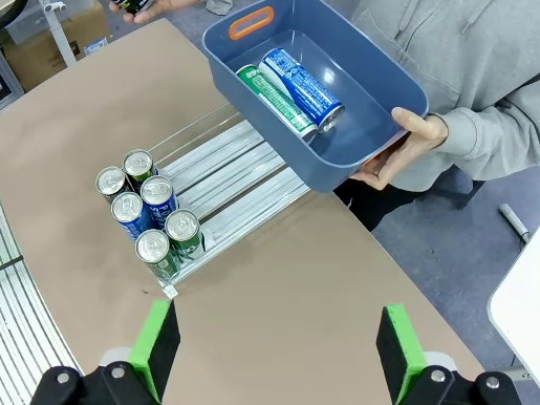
the move from the green can at (182,226) to the blue can at (131,213) in camera left/right, up/down, forward/back?
Options: left by 8.3 centimetres / up by 1.9 centimetres / back by 0.0 centimetres | right by 8.3 centimetres / up by 1.9 centimetres / back by 0.0 centimetres
Answer:
left by 8.3 centimetres / up by 1.9 centimetres / back by 0.0 centimetres
Is the width of the green can at (182,226) over 2.6 centimetres?
Options: Yes | No
Answer:
Yes
